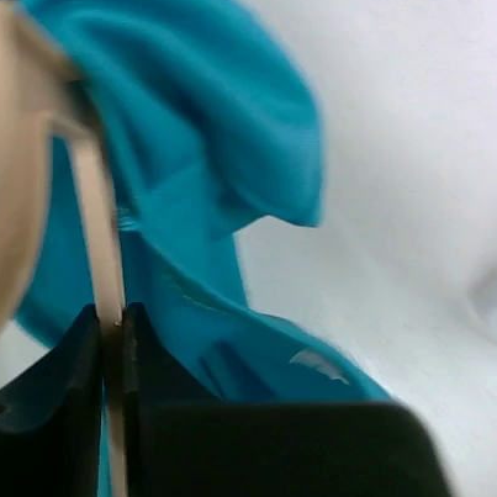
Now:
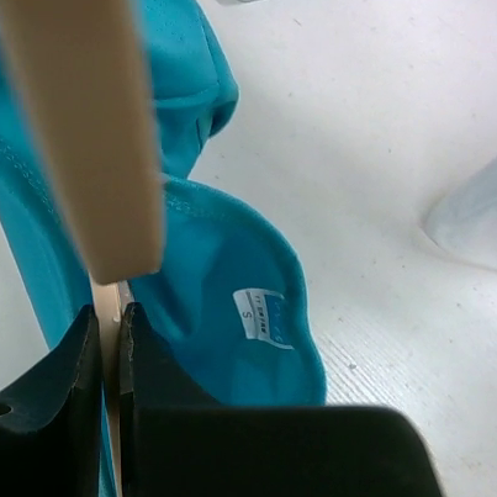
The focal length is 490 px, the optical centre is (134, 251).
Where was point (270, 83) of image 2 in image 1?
[331, 86]
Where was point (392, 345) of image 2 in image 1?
hidden
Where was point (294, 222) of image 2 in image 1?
[325, 262]
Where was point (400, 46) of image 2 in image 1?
[494, 69]
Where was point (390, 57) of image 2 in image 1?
[479, 81]
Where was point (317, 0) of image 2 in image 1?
out of view
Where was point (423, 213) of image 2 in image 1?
[475, 281]
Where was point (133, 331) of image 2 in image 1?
on the gripper
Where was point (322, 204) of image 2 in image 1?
[362, 246]
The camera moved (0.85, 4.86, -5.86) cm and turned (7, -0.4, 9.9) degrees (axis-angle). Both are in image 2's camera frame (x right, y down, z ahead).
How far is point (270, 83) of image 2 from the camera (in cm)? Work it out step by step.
Same point in image 1: (331, 86)
Lens distortion: small
Corrected for the turn = (331, 86) rotated by (-7, 0.4, -9.9) degrees = (302, 120)
Parallax in y = 120 - 83 = 37 px
Pixels from centre = 120 - 251 = -131 px
Depth = (focal length * move down - pixels from centre * move ahead) / parallax = (490 * 4.86 - (-131) * (-5.86)) / 37 = (2381.4 - 767.66) / 37 = 1613.74 / 37 = 43.6 cm
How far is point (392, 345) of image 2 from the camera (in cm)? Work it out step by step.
Same point in image 1: hidden, so can't triangulate
Estimated depth ≈ 35.3 cm
